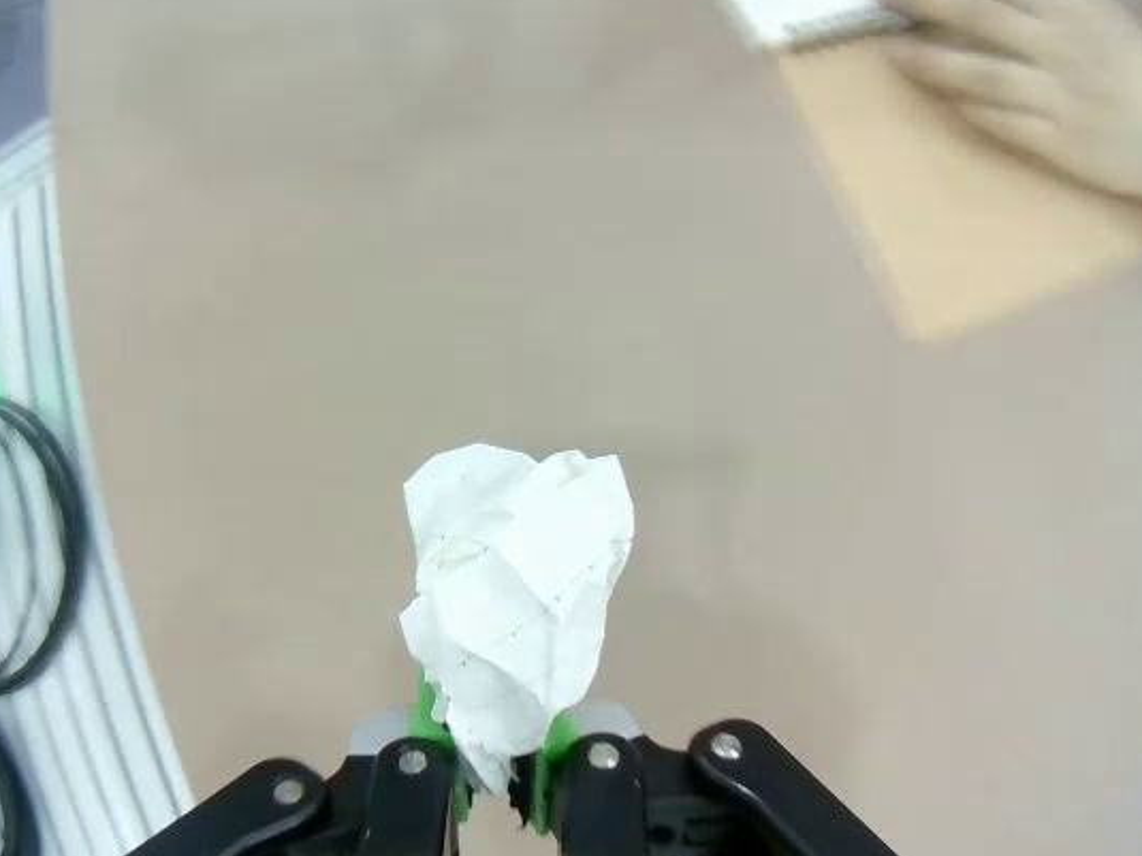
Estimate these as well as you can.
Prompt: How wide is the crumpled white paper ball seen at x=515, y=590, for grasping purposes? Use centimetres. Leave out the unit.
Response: 3.0

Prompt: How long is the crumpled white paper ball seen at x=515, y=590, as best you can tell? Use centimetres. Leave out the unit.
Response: 5.2

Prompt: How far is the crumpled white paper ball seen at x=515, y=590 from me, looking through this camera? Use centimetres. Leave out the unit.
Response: 10.8

